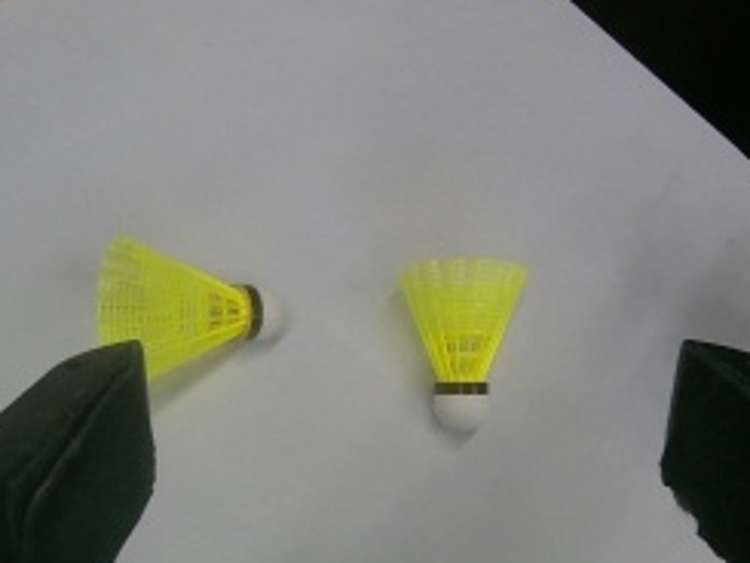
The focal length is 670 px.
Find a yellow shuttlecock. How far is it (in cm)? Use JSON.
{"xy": [169, 307], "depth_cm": 26.4}
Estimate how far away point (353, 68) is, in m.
0.413
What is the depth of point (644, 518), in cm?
34.6
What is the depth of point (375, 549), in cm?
29.9
